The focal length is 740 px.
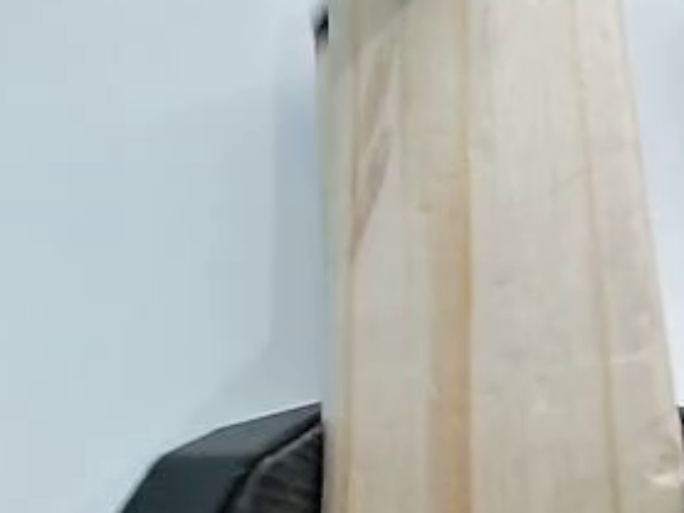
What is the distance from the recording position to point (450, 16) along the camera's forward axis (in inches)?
4.17

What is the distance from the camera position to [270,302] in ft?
0.563

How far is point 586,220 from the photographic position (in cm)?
9.1

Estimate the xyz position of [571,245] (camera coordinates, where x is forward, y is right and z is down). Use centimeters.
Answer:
(9.0, 2.8, -0.2)

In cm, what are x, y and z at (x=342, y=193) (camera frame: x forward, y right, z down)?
(9.9, 0.0, -0.8)

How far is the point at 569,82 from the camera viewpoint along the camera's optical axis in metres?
0.100

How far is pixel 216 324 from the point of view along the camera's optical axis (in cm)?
17.1

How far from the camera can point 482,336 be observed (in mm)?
87

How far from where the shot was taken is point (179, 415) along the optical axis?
0.521ft

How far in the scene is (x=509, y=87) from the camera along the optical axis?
0.100 metres

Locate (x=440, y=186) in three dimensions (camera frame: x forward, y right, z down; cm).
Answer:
(9.6, 1.3, -0.9)

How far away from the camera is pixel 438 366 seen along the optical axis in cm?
8.7
